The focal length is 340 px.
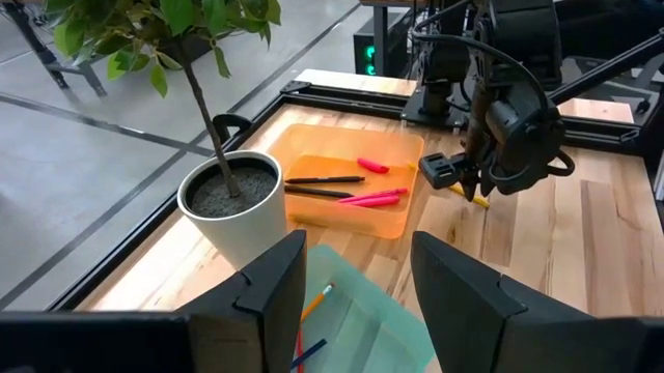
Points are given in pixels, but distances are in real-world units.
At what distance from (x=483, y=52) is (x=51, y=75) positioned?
4.501 metres

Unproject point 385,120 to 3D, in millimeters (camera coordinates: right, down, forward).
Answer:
(111, -148, 727)

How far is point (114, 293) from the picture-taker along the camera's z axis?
48.3cm

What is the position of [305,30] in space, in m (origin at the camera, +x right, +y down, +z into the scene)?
(-0.312, -1.736, 3.654)

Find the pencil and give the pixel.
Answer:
(476,199)

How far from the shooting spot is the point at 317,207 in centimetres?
51.3

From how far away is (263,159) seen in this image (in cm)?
46.1

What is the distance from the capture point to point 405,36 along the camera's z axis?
81.75 inches

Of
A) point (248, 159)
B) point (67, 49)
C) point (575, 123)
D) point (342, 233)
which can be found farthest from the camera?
point (575, 123)

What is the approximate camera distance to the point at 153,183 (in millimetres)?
2047

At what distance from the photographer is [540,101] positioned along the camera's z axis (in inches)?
12.81

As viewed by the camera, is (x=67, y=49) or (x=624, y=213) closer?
(x=67, y=49)

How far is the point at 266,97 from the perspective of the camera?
2656mm

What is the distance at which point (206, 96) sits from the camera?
280.6 cm

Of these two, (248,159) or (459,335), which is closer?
(459,335)

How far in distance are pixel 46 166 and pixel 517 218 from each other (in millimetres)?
2931

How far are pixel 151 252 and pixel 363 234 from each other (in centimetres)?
33.7

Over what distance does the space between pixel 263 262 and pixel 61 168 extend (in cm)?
288.3
